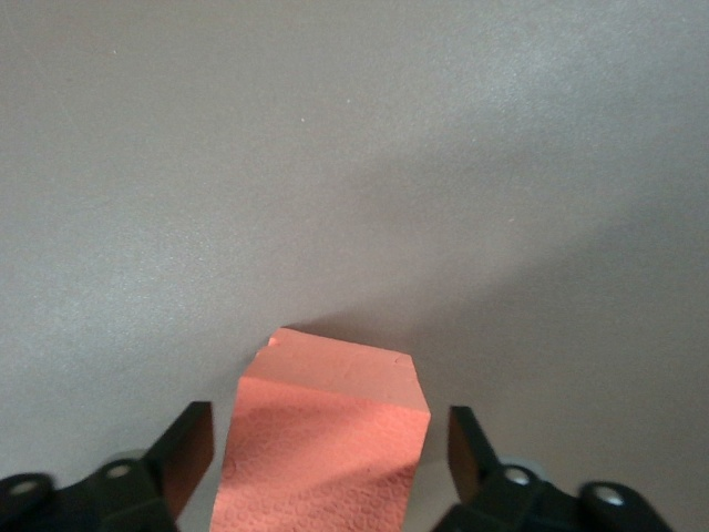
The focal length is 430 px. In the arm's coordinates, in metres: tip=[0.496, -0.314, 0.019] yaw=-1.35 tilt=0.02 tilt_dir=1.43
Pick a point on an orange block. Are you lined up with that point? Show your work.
Orange block: pixel (328, 444)
Where the gripper would land: (331, 433)
Error right in the picture ≈ 0.002 m
Error up in the picture ≈ 0.013 m (measured parallel to the ground, though from here the point appears below the landing spot)
Picture right, in the arm's axes = (cos(yaw), sin(yaw)) = (cos(-1.35), sin(-1.35)) = (0.219, -0.976)
Picture up, in the arm's axes = (-sin(yaw), cos(yaw)) = (0.976, 0.219)
Move = error right × picture right + error up × picture up = 0.002 × (0.219, -0.976) + 0.013 × (0.976, 0.219) = (0.013, 0.001) m
Goal = tip + move = (0.496, -0.314) + (0.013, 0.001) = (0.509, -0.313) m
Length of the move = √(0.013² + 0.001²) = 0.013 m
Lined up (within 0.02 m)? 0.013 < 0.02, so yes
